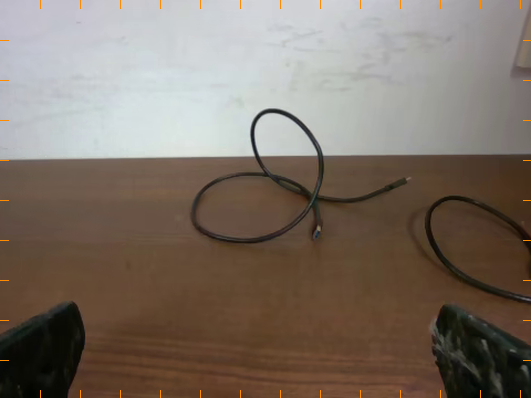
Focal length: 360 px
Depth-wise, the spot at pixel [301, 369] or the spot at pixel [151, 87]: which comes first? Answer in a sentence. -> For the spot at pixel [301, 369] versus the spot at pixel [151, 87], closer to the camera is the spot at pixel [301, 369].
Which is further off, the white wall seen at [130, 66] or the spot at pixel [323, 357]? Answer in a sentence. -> Of the white wall seen at [130, 66] and the spot at pixel [323, 357], the one farther from the camera is the white wall seen at [130, 66].
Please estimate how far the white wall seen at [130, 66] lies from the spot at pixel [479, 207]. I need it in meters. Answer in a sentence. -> In the real scene, the white wall seen at [130, 66] and the spot at pixel [479, 207] are separated by 0.551 m, point to point.
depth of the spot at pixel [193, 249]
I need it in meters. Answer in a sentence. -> From where the picture was taken, the spot at pixel [193, 249] is about 0.409 m away.
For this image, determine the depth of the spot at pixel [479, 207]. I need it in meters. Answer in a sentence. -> The camera depth at the spot at pixel [479, 207] is 0.462 m.
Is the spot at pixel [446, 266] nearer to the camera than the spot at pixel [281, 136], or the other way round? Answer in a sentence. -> The nearer to the camera, of the spot at pixel [281, 136] and the spot at pixel [446, 266], is the spot at pixel [446, 266].
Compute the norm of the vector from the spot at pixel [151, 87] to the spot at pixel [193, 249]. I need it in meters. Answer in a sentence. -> A string stretched from the spot at pixel [151, 87] to the spot at pixel [193, 249] would measure 0.315 m.
